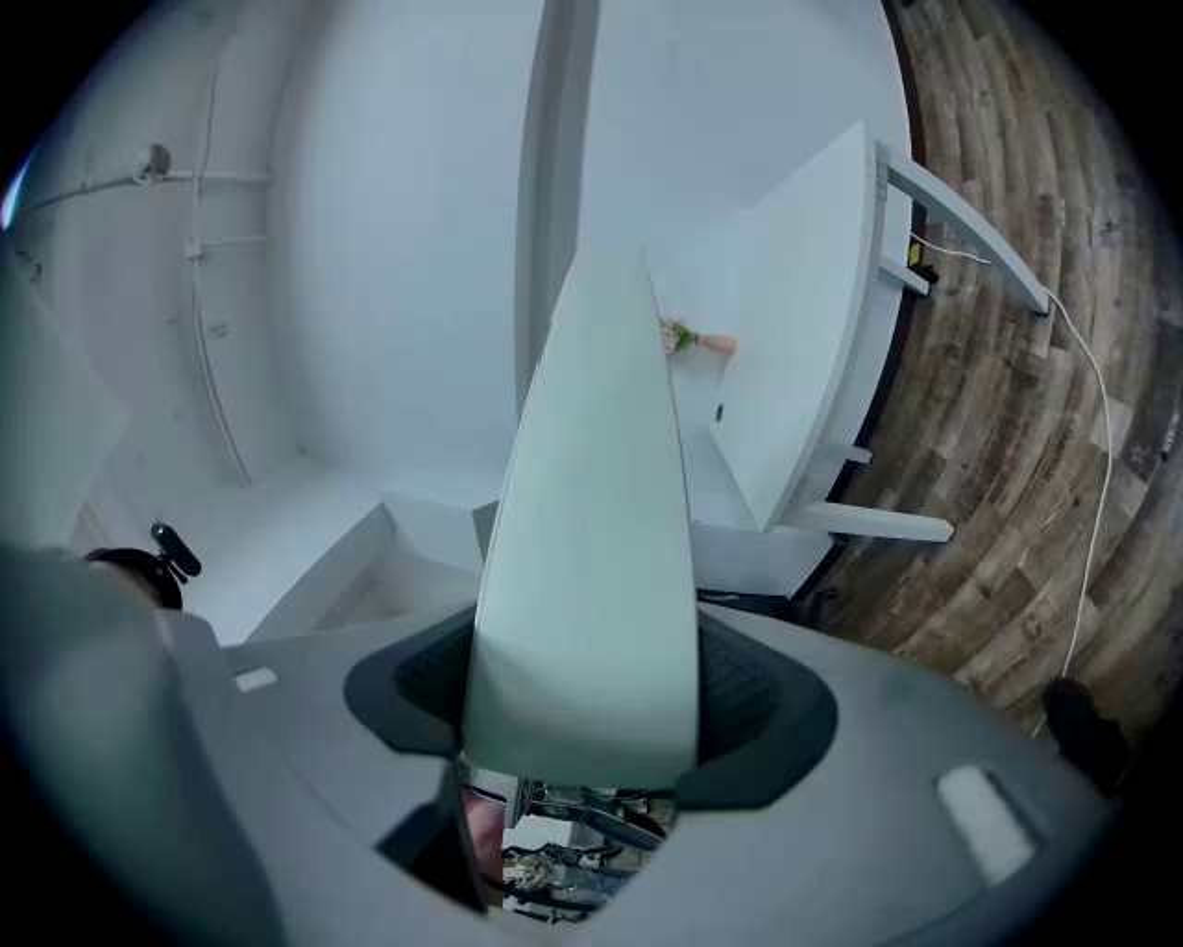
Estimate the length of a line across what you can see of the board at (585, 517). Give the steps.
Actual size: about 7.4 cm
Opposite edges: (498, 517), (688, 517)
Size in the image = 688 - 498 = 190 px
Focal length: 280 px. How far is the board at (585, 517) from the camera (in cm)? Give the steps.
Distance from the camera = focal length * actual size / size in the image = 280 * 7.4 / 190 = 10.9 cm
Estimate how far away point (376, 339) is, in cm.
94.1
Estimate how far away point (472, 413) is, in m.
1.040
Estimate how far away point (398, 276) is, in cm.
79.9
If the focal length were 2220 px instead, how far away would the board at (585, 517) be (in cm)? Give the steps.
Distance from the camera = focal length * actual size / size in the image = 2220 * 7.4 / 190 = 86.5 cm
